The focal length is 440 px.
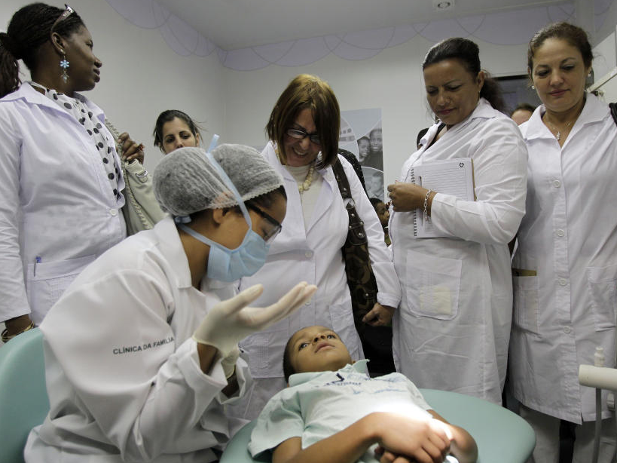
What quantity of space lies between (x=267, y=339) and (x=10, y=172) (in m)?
1.11

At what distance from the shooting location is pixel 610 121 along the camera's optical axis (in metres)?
1.68

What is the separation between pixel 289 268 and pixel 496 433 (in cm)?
91

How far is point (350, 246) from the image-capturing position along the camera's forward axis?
183 centimetres

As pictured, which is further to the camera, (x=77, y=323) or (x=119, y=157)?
(x=119, y=157)

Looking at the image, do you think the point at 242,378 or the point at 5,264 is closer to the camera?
the point at 242,378

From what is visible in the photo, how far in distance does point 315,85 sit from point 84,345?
4.15 ft

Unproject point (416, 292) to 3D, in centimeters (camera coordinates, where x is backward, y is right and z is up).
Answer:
(-177, 43, -24)

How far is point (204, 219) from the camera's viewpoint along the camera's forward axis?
115 cm

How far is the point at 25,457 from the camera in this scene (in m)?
1.07

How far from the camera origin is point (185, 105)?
4785 millimetres

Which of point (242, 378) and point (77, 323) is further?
point (242, 378)

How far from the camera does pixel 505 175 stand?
159cm

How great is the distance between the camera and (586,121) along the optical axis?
5.59 feet

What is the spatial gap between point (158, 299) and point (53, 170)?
979 millimetres

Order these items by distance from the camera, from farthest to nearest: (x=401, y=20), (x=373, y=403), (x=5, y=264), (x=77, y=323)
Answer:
(x=401, y=20) → (x=5, y=264) → (x=373, y=403) → (x=77, y=323)

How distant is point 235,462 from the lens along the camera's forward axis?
1031 mm

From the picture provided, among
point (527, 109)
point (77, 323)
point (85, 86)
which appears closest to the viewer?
point (77, 323)

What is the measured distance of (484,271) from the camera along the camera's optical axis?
65.5 inches

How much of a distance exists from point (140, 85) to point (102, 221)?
2.66m

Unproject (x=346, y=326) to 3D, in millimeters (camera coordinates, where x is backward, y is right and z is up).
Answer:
(-1726, 148, -368)

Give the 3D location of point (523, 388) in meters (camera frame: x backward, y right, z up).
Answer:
(-1.77, 0.88, -0.64)

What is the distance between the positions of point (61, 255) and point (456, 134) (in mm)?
1605
